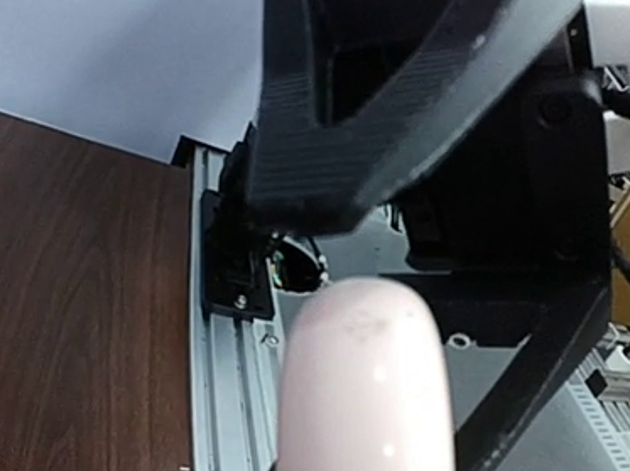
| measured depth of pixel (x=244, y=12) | 654mm |
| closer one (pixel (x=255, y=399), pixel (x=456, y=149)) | Pixel (x=456, y=149) |
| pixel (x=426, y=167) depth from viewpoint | 68mm |
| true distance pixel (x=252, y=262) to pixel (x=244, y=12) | 310mm |
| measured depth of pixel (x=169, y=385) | 418mm |
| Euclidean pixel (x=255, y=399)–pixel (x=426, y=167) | 405mm |
